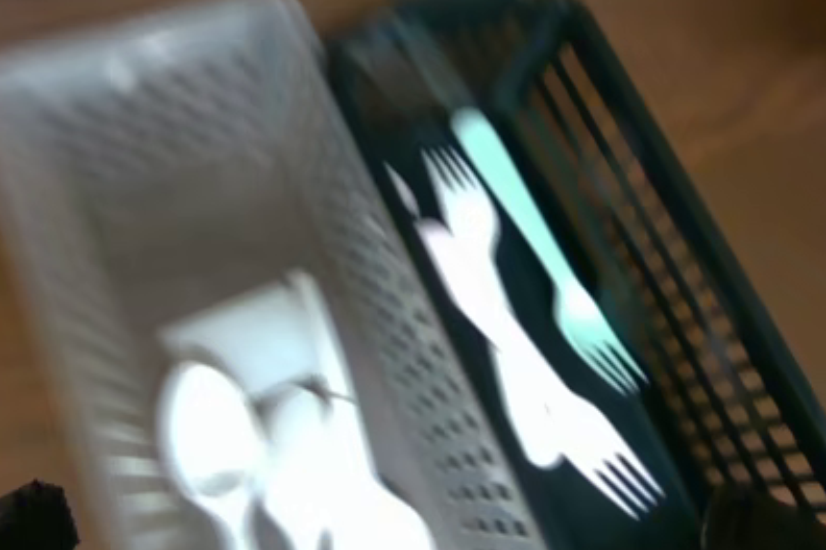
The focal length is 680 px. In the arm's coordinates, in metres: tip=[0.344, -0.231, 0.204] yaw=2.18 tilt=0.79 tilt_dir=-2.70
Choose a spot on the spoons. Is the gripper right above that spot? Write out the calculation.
Spoons: pixel (299, 473)
Going straight down, the gripper lands at: (294, 511)
Error right in the image: about 0.001 m
Error up in the image: about 0.016 m
Image right, in the arm's axes = (cos(yaw), sin(yaw)) = (cos(2.18), sin(2.18)) = (-0.572, 0.820)
Image up, in the arm's axes = (-sin(yaw), cos(yaw)) = (-0.820, -0.572)
Move = error right * image right + error up * image up = 0.001 * (-0.572, 0.820) + 0.016 * (-0.820, -0.572) = (-0.014, -0.008) m
Goal = tip + move = (0.344, -0.231) + (-0.014, -0.008) = (0.330, -0.239) m
Distance to move = sqrt((-0.014)^2 + (-0.008)^2) = 0.016 m
Lined up (within 0.02 m)? 0.016 < 0.02, so yes
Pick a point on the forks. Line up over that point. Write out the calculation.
Forks: pixel (547, 376)
Going straight down, the gripper lands at: (294, 511)
Error right in the image: about 0.113 m
Error up in the image: about 0.060 m
Image right, in the arm's axes = (cos(yaw), sin(yaw)) = (cos(2.18), sin(2.18)) = (-0.572, 0.820)
Image up, in the arm's axes = (-sin(yaw), cos(yaw)) = (-0.820, -0.572)
Move = error right * image right + error up * image up = 0.113 * (-0.572, 0.820) + 0.060 * (-0.820, -0.572) = (-0.114, 0.058) m
Goal = tip + move = (0.344, -0.231) + (-0.114, 0.058) = (0.230, -0.173) m
Distance to move = sqrt((-0.114)^2 + 0.058^2) = 0.128 m
Lined up before the move (within 0.02 m)? 0.128 >= 0.02, so no
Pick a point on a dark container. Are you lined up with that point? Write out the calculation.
Dark container: pixel (691, 323)
Going straight down, the gripper lands at: (294, 511)
Error right in the image: about 0.161 m
Error up in the image: about 0.078 m
Image right, in the arm's axes = (cos(yaw), sin(yaw)) = (cos(2.18), sin(2.18)) = (-0.572, 0.820)
Image up, in the arm's axes = (-sin(yaw), cos(yaw)) = (-0.820, -0.572)
Move = error right * image right + error up * image up = 0.161 * (-0.572, 0.820) + 0.078 * (-0.820, -0.572) = (-0.156, 0.087) m
Goal = tip + move = (0.344, -0.231) + (-0.156, 0.087) = (0.188, -0.144) m
Distance to move = sqrt((-0.156)^2 + 0.087^2) = 0.179 m
Lined up (within 0.02 m)? 0.179 >= 0.02, so no
